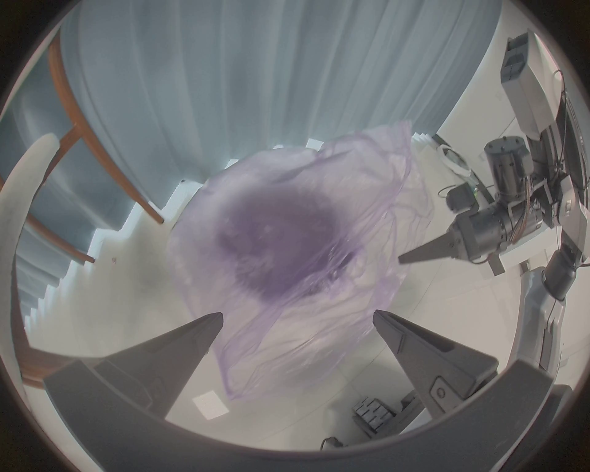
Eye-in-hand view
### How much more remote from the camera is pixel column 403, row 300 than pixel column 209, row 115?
124 mm

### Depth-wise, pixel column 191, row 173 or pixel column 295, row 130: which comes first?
pixel column 191, row 173

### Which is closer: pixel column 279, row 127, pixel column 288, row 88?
pixel column 288, row 88

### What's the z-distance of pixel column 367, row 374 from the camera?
335 mm

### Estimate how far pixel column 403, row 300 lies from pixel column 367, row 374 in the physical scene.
260 mm

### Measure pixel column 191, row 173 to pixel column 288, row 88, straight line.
428 mm

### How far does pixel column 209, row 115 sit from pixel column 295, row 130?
342 mm

